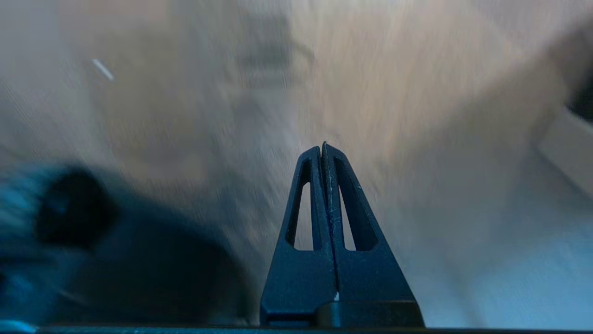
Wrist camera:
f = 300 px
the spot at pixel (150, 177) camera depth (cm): 46.0
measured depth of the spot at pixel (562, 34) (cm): 34.0
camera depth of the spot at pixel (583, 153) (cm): 36.0
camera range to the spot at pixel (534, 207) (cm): 50.3
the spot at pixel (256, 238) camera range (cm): 55.1
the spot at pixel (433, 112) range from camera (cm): 39.9
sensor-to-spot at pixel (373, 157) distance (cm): 43.6
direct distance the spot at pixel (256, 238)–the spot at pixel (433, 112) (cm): 36.5
